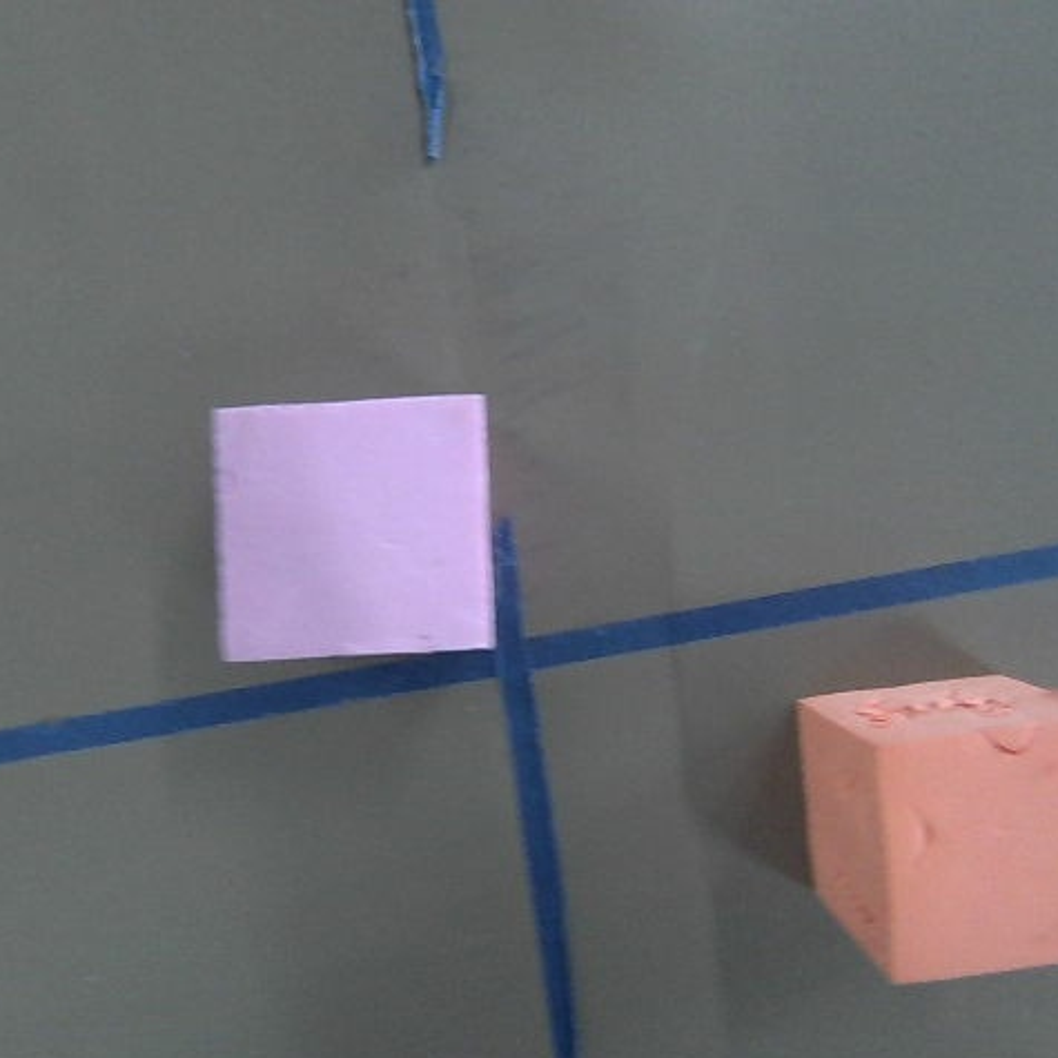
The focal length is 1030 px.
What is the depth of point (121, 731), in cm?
29.5
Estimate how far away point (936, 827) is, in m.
0.247
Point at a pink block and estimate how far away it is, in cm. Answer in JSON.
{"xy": [967, 800], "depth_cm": 24.7}
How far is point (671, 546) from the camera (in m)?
0.302
